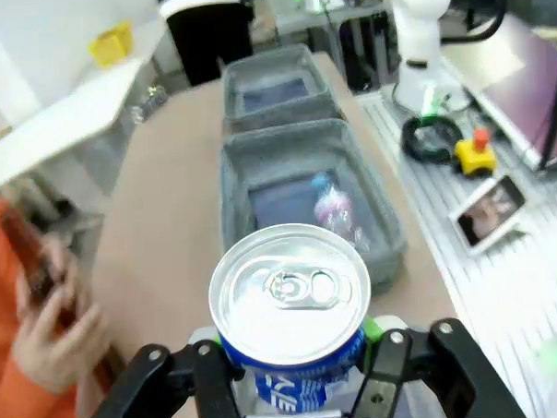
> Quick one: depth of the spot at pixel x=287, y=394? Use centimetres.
approx. 11.0 centimetres
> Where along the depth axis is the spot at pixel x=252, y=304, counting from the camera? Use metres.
approx. 0.112 metres
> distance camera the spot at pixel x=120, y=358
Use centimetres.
approx. 45.5 centimetres
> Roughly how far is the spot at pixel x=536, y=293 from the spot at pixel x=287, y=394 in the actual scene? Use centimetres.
approx. 59.7 centimetres
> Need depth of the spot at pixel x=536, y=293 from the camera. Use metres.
approx. 0.469 metres
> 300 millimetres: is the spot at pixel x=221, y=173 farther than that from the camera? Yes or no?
yes
